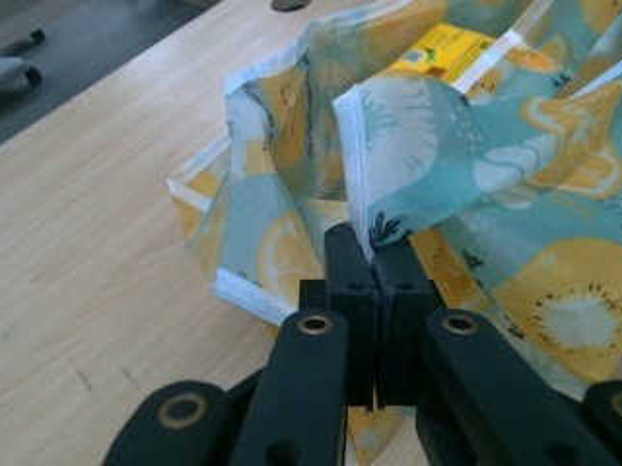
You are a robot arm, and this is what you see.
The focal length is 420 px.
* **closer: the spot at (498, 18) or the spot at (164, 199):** the spot at (498, 18)
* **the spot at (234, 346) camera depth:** 10 inches
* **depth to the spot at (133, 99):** 17 inches
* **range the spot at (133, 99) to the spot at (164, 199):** 6 inches
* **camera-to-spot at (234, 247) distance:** 5 inches
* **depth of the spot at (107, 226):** 13 inches
